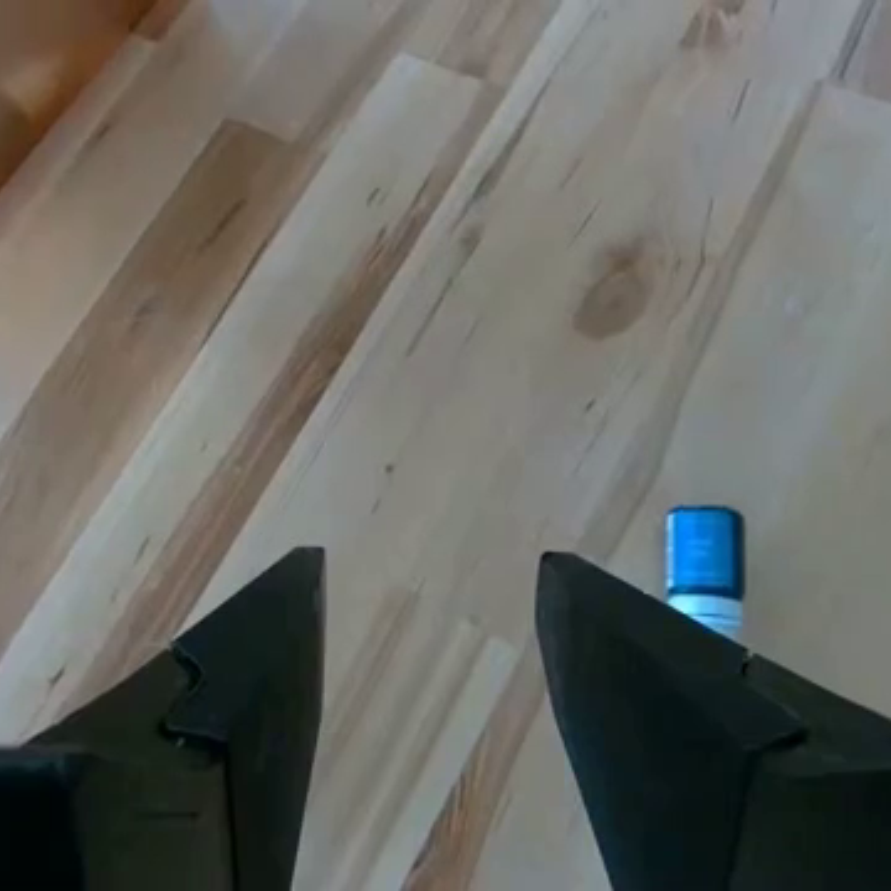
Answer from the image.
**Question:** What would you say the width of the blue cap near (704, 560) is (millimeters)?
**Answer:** Around 19 millimeters

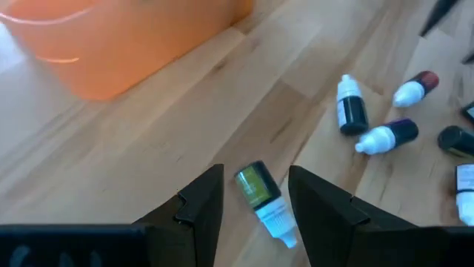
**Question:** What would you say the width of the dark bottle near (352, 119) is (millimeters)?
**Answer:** Around 18 millimeters

